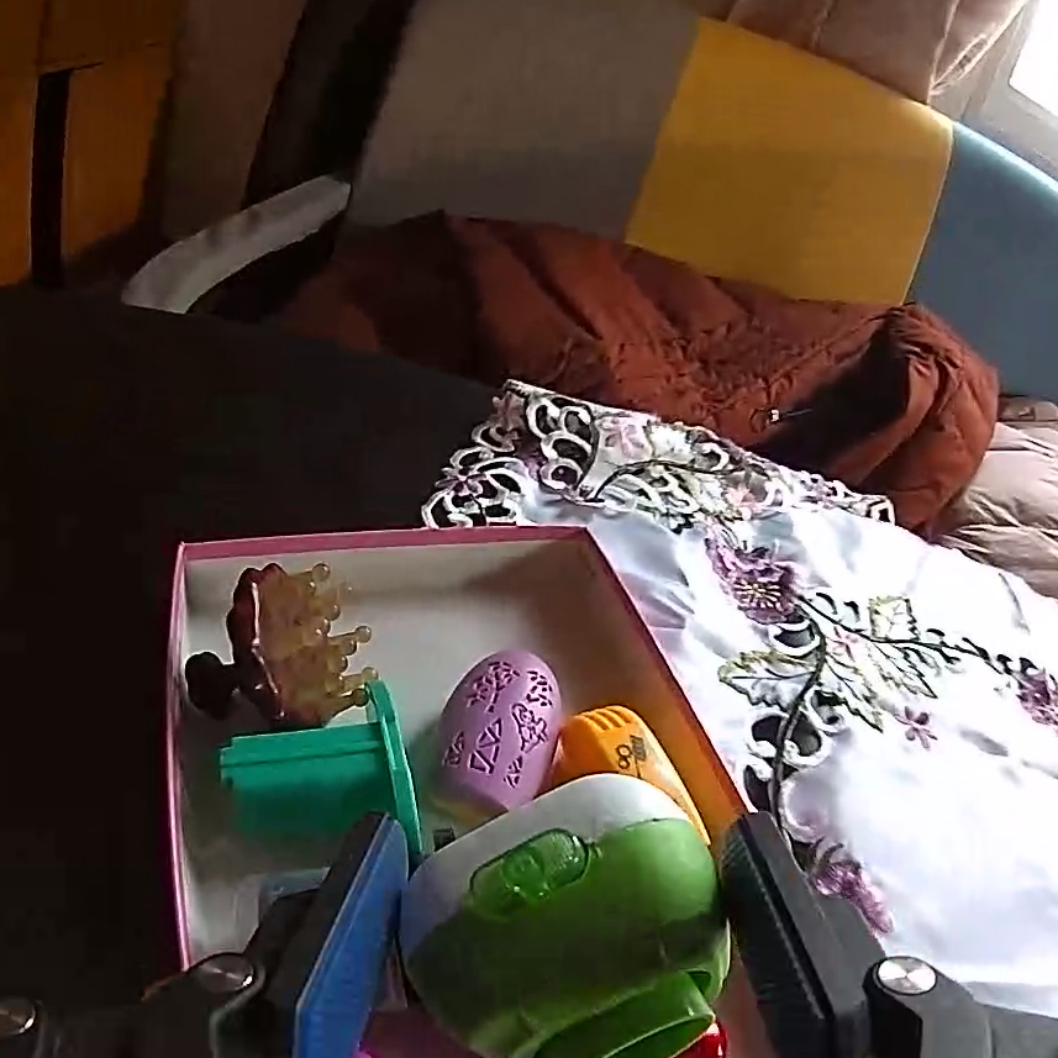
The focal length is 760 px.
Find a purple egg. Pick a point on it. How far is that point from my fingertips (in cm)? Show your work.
Where the fingertips would meet: pixel (560, 824), depth ≈ 13.1 cm
Purple egg: pixel (500, 719), depth ≈ 26.7 cm
Forward = object depth - fingertip depth = 26.7 - 13.1 = 13.6 cm
Right of the fingertips ≈ -2.1 cm
Down from the fingertips ≈ -0.2 cm
Distance = sqrt(forward^2 + right^2 + down^2) = sqrt(13.6^2 + (-2.1)^2 + (-0.2)^2) = 13.8 cm
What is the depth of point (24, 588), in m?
0.282
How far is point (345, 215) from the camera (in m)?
0.903
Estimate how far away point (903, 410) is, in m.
0.684
